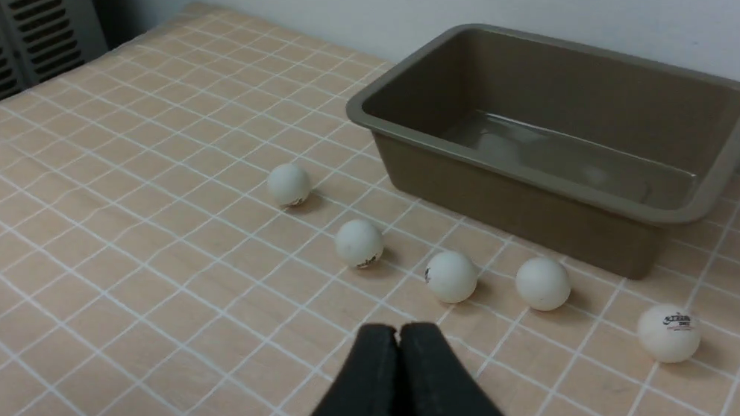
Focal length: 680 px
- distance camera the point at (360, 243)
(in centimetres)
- Approximately 53.8 centimeters.
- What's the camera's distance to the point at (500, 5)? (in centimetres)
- 71.0 centimeters or so.
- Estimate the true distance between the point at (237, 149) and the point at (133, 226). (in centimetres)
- I'd say 14.2 centimeters.
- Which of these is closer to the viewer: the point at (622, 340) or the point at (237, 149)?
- The point at (622, 340) is in front.
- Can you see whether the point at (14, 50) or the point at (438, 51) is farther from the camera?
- The point at (14, 50) is the more distant one.
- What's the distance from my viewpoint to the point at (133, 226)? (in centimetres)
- Approximately 62.5 centimeters.
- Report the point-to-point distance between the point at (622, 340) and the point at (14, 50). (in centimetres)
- Straight line: 91.6 centimeters.
